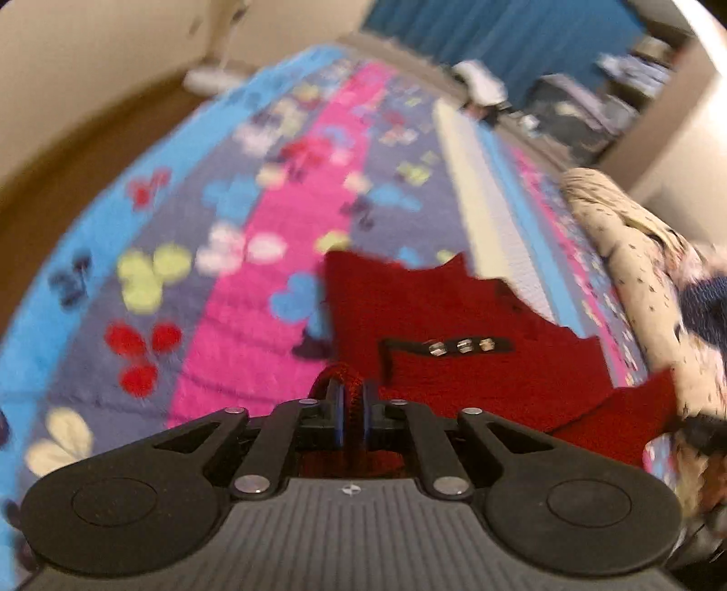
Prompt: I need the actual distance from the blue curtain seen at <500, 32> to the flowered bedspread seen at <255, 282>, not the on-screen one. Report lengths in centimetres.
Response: Roughly 265.1 centimetres.

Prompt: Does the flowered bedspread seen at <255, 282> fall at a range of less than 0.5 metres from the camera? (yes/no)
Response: Yes.

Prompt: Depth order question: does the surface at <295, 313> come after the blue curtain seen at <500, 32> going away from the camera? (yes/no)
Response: No.

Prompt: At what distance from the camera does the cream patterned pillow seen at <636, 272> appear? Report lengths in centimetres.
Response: Roughly 83.1 centimetres.

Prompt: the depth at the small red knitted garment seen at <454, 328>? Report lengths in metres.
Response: Roughly 0.341 metres.

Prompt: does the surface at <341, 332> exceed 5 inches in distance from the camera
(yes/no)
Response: Yes.

